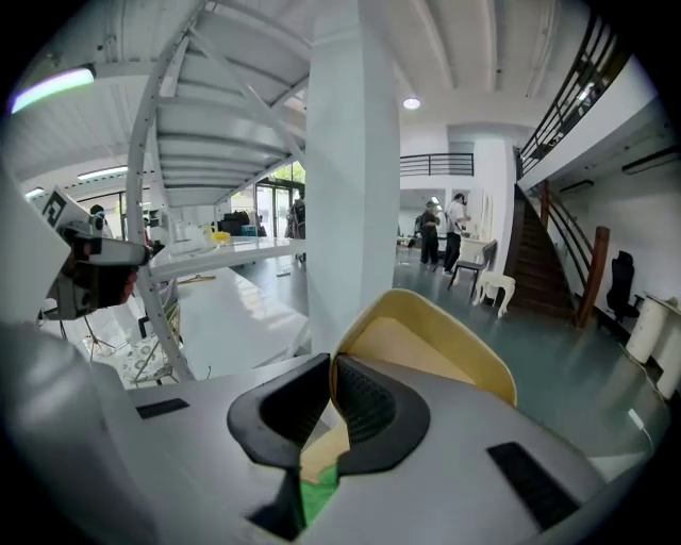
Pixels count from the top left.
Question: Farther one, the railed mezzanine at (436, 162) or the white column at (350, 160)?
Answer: the railed mezzanine

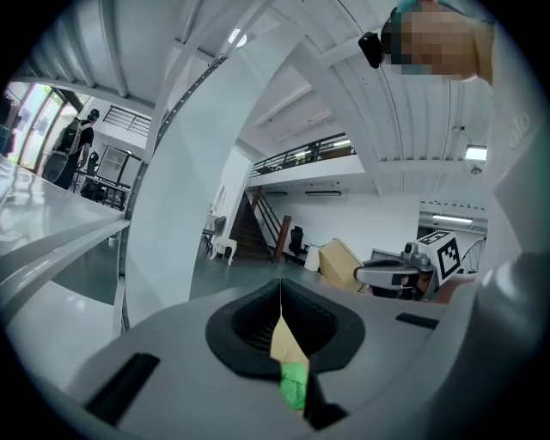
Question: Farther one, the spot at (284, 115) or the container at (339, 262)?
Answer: the spot at (284, 115)

